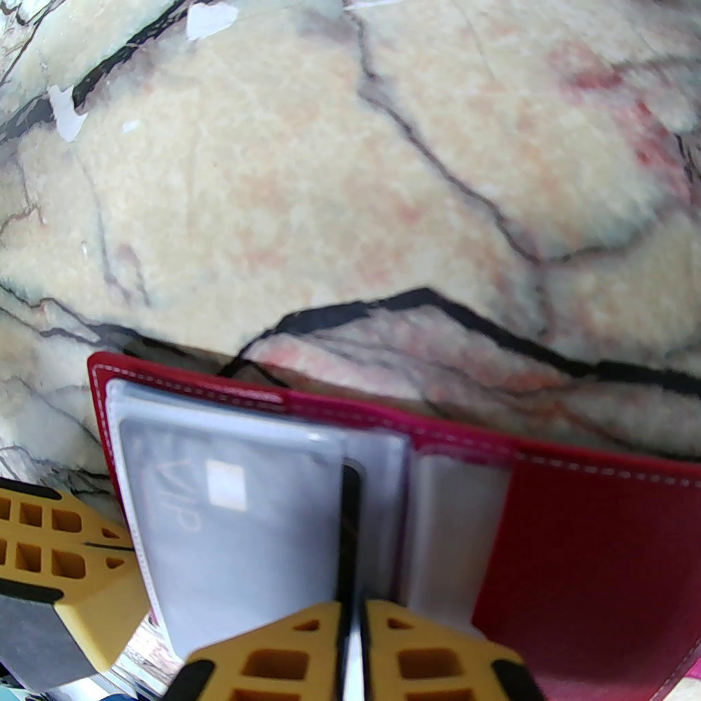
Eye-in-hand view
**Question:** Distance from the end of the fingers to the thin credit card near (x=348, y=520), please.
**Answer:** 0.020 m from the fingertips.

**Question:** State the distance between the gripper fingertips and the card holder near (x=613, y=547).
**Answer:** The gap is 0.051 m.

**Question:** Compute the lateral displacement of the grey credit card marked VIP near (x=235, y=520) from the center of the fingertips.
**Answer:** Just about 0.028 m left.

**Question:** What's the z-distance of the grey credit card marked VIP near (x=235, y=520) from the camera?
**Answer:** 0.090 m, roughly.

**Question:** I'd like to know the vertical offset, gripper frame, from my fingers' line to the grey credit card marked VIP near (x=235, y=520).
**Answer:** 0.012 m up relative to the gripper axis.

